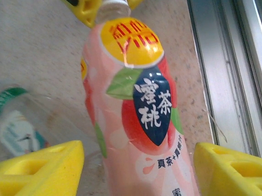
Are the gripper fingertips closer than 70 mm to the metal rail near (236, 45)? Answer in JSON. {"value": false}
